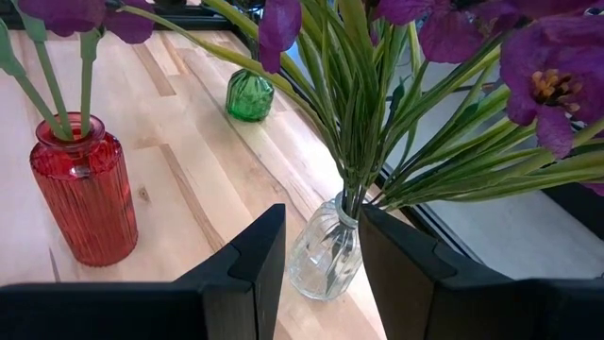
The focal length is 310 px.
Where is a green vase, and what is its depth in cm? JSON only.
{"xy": [250, 93], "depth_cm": 42.2}
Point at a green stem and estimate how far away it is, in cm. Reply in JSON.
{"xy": [41, 46], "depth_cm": 16.7}
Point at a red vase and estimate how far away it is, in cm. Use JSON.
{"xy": [78, 165], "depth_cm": 19.6}
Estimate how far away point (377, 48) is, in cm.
12.1
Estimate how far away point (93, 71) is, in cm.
43.7
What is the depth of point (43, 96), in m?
0.377
